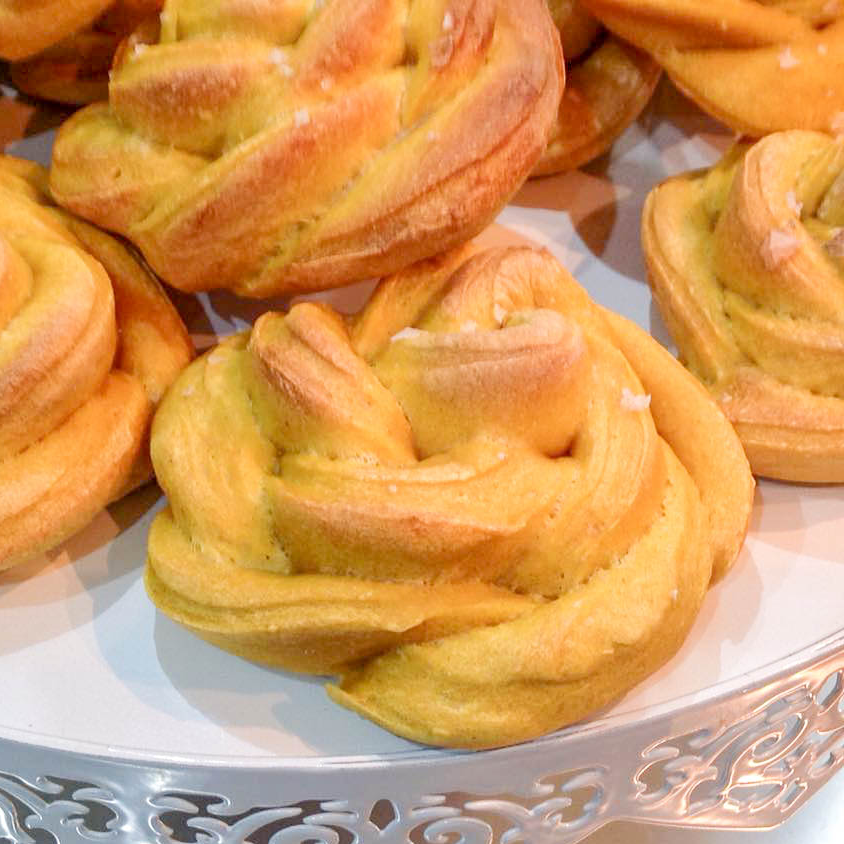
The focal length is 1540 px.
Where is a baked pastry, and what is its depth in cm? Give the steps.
Location: (450, 497)
Opposite edges: (160, 482), (745, 502)
Apparent span = √((745 - 160)² + (502 - 482)²) = 585 px
Real span ≈ 10.0 cm
Distance from the camera = focal length × real span / apparent span = 1540 × 10.0 / 585 = 26.3 cm
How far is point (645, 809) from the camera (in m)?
0.29
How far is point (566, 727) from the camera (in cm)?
26.8
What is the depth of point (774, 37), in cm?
30.7
